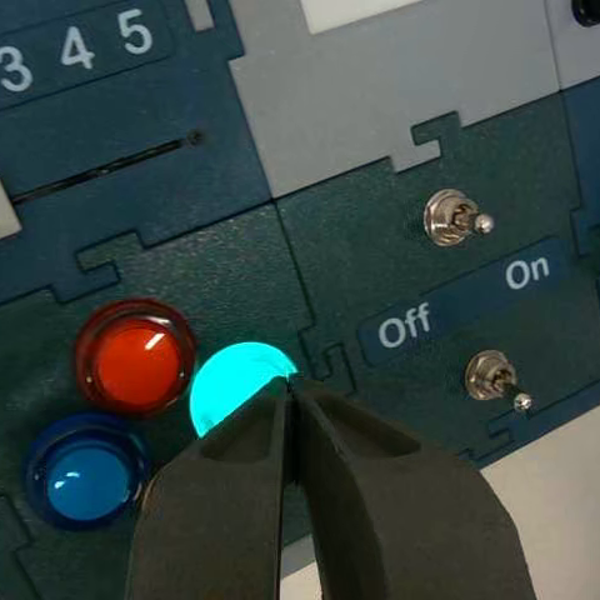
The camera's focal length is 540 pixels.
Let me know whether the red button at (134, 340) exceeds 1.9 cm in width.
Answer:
yes
